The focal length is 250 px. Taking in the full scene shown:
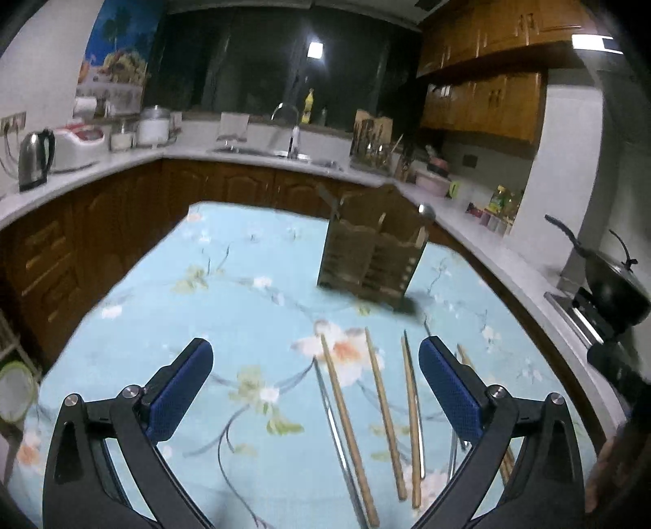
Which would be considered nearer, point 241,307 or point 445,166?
point 241,307

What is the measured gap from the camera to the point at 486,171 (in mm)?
1256

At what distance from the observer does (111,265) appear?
3.007 feet

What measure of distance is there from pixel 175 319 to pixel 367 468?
0.893 feet

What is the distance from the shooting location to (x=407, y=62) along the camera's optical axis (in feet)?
4.781

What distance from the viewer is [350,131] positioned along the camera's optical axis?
173.2 centimetres

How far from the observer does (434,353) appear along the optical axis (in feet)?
0.304

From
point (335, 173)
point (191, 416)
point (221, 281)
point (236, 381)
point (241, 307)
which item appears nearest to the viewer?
point (191, 416)

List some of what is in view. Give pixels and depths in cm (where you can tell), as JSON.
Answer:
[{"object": "wooden utensil holder", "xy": [370, 260], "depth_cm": 37.0}, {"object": "sink", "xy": [293, 152], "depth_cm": 160.0}, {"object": "floral blue tablecloth", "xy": [203, 305], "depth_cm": 31.3}, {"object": "black wok", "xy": [614, 285]}, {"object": "kettle", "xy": [34, 159]}, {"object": "rice cooker", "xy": [81, 142]}]

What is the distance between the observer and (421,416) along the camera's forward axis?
22.5 centimetres

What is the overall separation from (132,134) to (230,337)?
5.647ft

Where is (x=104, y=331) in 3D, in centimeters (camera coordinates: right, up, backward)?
(-25.6, -7.9, -22.0)

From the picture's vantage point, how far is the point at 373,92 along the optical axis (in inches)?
63.12

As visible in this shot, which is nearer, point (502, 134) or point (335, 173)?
point (502, 134)

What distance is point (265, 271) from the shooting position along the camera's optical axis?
417 millimetres

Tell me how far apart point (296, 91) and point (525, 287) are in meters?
1.937

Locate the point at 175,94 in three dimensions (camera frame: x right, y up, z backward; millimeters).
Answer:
(-1181, 1476, -1523)

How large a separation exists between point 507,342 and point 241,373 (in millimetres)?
461
